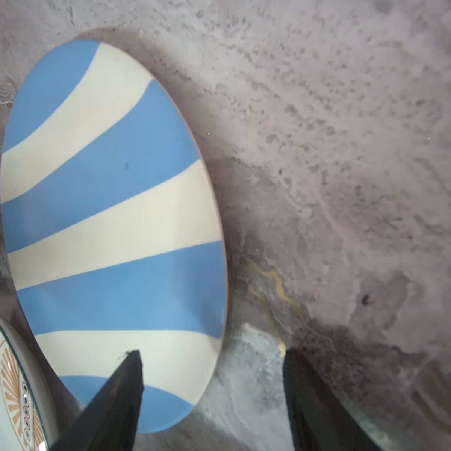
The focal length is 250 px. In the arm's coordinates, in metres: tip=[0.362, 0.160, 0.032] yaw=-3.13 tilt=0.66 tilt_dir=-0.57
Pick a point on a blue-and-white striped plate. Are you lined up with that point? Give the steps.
Blue-and-white striped plate: at (111, 218)
Spot straight below the gripper: (222, 349)
Error right in the picture ~ -0.072 m
Error up in the picture ~ 0.045 m
Picture right, in the arm's axes = (cos(yaw), sin(yaw)) = (cos(-3.13), sin(-3.13)) = (-1.000, -0.012)
Picture up, in the arm's axes = (-sin(yaw), cos(yaw)) = (0.012, -1.000)
Move = error right * picture right + error up * picture up = -0.072 * (-1.000, -0.012) + 0.045 * (0.012, -1.000) = (0.073, -0.044) m
New position = tip + move = (0.362, 0.160) + (0.073, -0.044) = (0.435, 0.116) m
Distance to move = sqrt(0.073**2 + (-0.044)**2) = 0.085 m
Lined up (within 0.02 m)? 0.085 >= 0.02, so no
